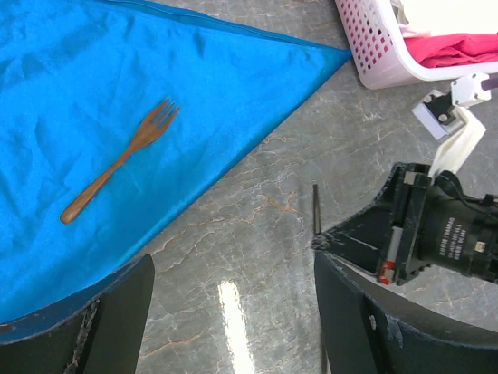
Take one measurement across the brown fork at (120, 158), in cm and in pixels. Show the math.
Real span ≈ 16.2 cm
Edges: (61, 218), (173, 106)
Apparent span = √((173 − 61)² + (218 − 106)²) = 158 px
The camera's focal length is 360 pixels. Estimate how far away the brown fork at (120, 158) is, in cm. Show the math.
Depth = focal length × real span / apparent span = 360 × 16.2 / 158 = 36.9 cm
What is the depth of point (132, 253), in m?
0.344
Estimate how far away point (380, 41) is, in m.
0.397
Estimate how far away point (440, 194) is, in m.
0.275
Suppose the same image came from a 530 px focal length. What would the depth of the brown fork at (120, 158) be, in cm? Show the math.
Depth = focal length × real span / apparent span = 530 × 16.2 / 158 = 54.3 cm
